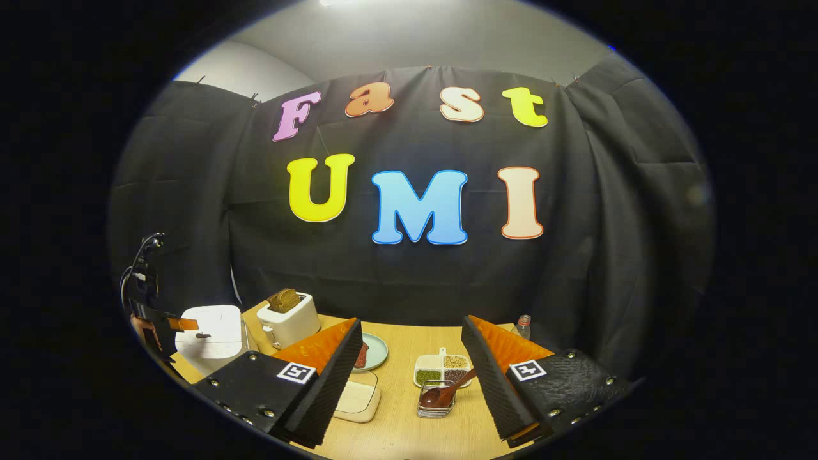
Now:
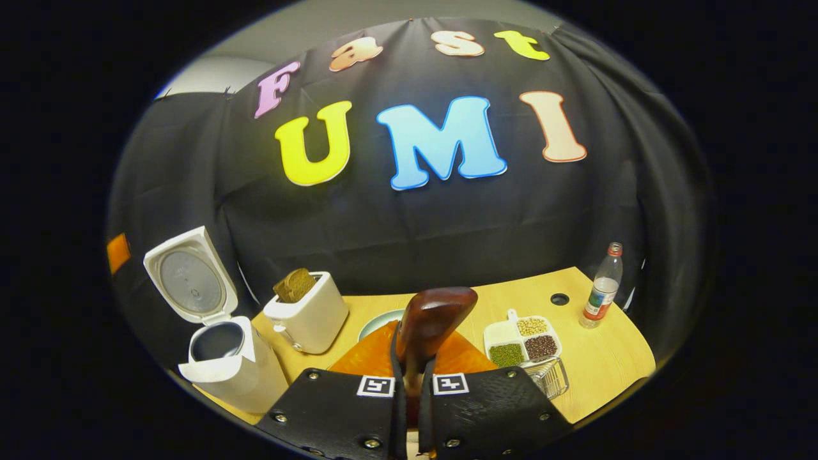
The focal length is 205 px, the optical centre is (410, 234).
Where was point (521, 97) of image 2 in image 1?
[499, 173]
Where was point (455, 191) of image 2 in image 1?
[422, 251]
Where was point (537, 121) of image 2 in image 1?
[505, 199]
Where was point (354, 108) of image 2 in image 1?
[356, 163]
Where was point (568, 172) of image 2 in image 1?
[522, 247]
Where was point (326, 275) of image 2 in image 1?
[309, 296]
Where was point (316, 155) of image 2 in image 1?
[318, 198]
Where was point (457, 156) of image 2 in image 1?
[428, 225]
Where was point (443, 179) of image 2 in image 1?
[413, 241]
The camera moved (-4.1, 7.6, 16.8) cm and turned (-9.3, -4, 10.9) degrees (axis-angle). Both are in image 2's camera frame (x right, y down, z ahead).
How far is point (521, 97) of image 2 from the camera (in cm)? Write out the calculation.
Same point in image 1: (499, 173)
Lens distortion: too large to triangulate
Depth ≈ 46.5 cm
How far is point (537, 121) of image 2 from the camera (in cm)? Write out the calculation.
Same point in image 1: (505, 199)
Lens distortion: too large to triangulate
Depth ≈ 48.0 cm
